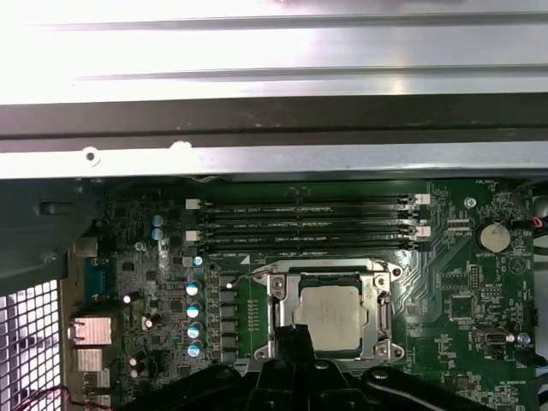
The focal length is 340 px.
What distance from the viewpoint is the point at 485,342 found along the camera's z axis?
23.1 cm

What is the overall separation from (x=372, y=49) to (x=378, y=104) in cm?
20.4

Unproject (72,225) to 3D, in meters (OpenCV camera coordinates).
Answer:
(-0.101, 0.008, 0.170)

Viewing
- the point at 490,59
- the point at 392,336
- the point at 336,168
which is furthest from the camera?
the point at 490,59

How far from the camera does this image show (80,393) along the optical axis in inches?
8.39

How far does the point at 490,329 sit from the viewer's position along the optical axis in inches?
8.89

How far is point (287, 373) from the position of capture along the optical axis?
0.344ft

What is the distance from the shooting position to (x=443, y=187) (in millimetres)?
232

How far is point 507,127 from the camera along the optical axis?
0.272 feet

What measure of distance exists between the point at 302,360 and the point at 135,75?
237mm

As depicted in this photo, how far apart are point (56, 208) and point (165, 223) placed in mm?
84

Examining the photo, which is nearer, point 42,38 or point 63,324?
point 63,324

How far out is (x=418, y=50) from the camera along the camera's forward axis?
0.837ft

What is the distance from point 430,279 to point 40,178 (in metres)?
0.230

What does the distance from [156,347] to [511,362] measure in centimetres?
24.6

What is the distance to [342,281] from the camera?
227 mm

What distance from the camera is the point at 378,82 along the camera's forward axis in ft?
0.844

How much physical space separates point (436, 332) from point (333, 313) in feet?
0.245

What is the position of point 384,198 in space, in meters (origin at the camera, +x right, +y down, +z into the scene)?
(0.076, -0.007, 0.230)

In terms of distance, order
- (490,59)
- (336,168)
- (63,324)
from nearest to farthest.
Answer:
1. (336,168)
2. (63,324)
3. (490,59)

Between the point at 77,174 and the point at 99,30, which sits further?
the point at 99,30

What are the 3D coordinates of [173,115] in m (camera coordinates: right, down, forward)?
(-0.024, -0.023, 0.083)
